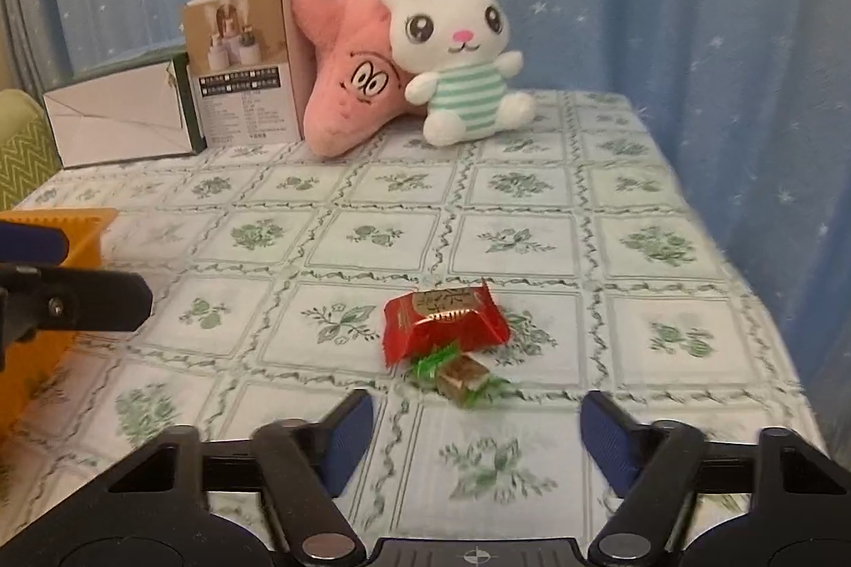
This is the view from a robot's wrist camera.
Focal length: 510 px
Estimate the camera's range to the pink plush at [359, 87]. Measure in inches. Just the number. 19.3
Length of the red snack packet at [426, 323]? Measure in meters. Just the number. 0.065
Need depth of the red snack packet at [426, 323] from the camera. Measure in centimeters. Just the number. 26.2
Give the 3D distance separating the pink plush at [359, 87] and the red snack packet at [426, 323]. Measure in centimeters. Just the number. 33.3
